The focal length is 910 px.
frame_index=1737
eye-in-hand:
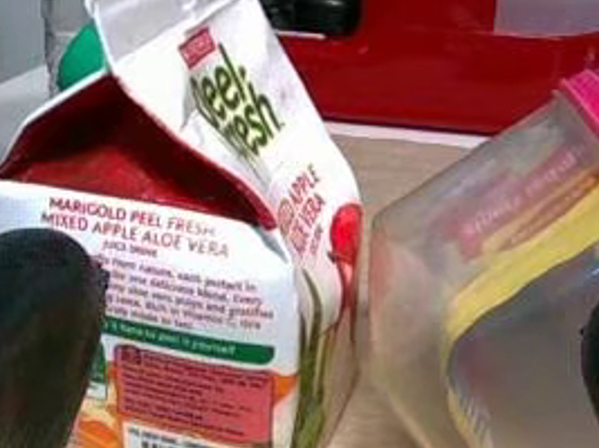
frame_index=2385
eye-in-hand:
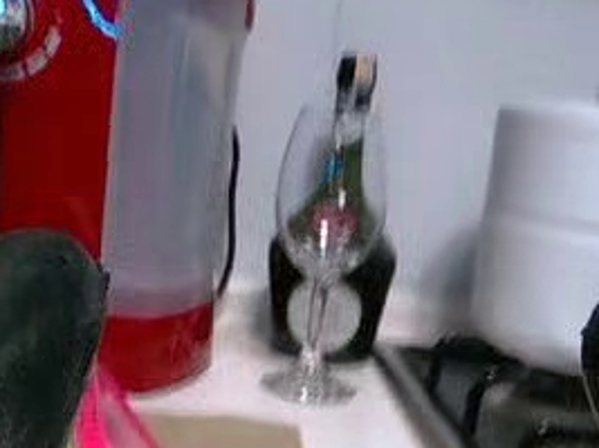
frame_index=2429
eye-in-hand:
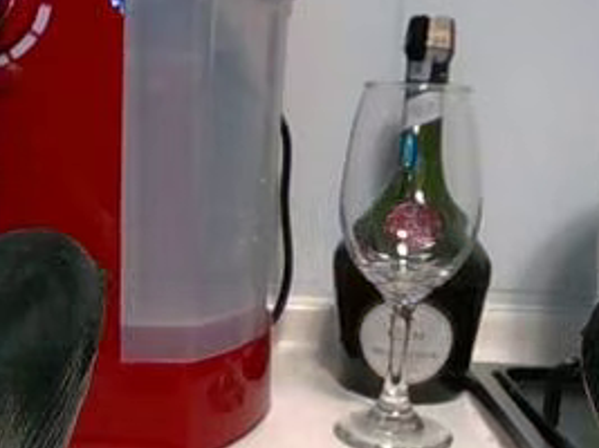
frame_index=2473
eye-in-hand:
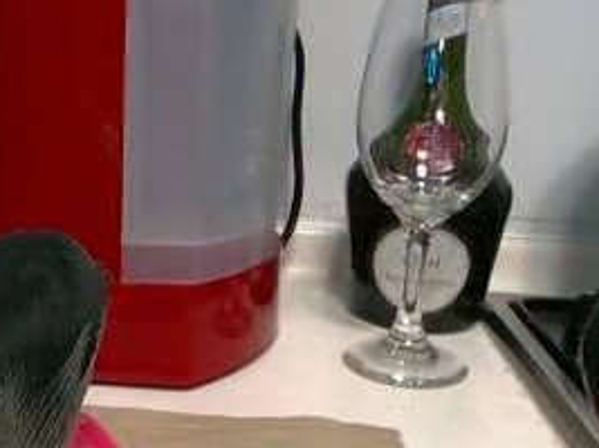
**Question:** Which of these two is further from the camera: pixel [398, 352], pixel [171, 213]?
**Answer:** Pixel [398, 352]

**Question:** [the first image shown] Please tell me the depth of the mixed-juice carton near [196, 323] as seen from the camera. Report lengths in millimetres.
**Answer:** 172 mm

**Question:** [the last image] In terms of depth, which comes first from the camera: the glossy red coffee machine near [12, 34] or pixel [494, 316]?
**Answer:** The glossy red coffee machine near [12, 34]

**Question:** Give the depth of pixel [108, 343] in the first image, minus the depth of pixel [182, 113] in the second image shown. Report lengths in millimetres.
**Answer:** -388 mm

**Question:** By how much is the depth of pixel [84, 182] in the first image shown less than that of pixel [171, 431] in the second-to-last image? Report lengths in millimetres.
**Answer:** 273 mm

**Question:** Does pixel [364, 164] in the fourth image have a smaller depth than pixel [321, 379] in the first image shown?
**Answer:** No

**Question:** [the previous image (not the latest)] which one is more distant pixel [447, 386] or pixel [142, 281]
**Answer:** Pixel [447, 386]

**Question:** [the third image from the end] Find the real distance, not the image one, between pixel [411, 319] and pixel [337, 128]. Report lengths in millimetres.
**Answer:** 213 mm

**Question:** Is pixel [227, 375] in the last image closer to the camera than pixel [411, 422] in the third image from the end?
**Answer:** Yes

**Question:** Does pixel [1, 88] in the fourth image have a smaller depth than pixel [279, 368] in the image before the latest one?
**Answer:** Yes

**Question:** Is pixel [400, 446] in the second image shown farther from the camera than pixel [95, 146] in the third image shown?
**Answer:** Yes

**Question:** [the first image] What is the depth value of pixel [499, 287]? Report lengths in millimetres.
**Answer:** 171 mm

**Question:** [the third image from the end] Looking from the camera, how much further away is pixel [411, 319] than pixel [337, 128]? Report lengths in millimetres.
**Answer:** 135 mm

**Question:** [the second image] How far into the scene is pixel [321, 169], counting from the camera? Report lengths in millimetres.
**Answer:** 628 mm

